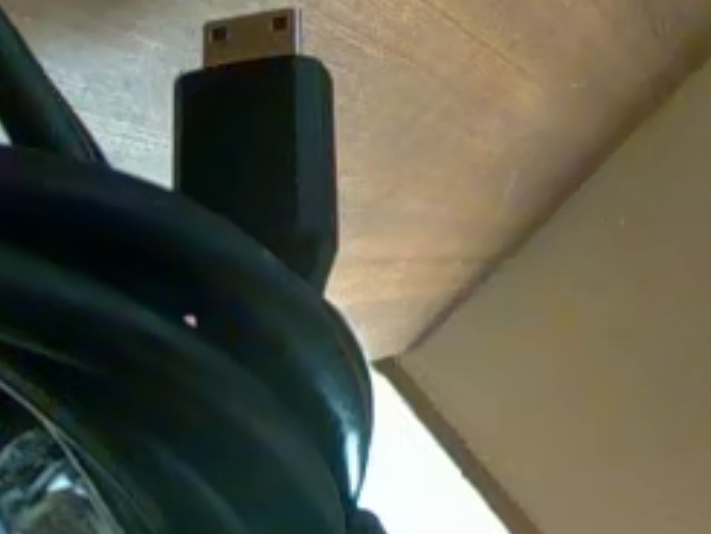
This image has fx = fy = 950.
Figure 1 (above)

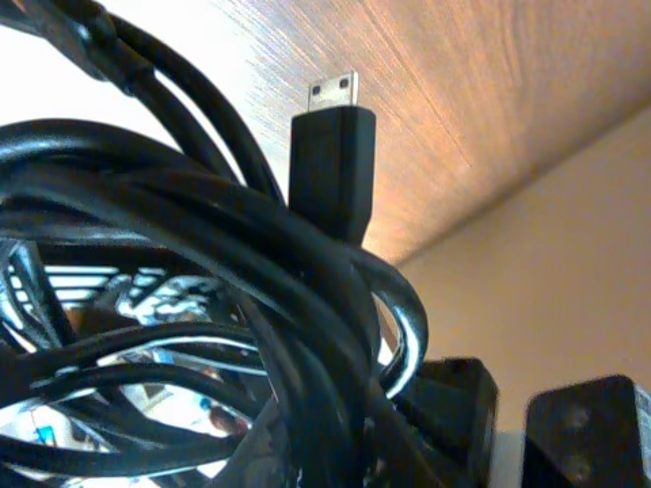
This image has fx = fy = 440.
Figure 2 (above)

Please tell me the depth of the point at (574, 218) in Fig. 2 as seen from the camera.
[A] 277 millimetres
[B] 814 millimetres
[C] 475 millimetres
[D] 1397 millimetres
[B]
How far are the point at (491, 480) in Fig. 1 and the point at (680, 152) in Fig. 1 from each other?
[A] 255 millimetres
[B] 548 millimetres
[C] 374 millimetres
[C]
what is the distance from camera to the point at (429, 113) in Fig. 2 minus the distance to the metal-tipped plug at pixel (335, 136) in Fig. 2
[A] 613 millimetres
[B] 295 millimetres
[B]
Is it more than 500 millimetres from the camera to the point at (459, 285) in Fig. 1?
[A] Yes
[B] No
[A]
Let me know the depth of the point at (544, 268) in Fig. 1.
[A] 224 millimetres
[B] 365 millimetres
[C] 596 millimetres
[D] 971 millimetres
[D]
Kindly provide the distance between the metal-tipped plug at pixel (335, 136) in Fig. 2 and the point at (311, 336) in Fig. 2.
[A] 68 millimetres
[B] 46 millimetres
[B]
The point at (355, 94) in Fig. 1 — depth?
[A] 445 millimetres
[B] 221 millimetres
[A]
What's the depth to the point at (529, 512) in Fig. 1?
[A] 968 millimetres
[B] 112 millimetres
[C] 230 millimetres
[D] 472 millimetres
[A]
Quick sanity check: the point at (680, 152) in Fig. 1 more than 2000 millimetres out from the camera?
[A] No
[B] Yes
[A]
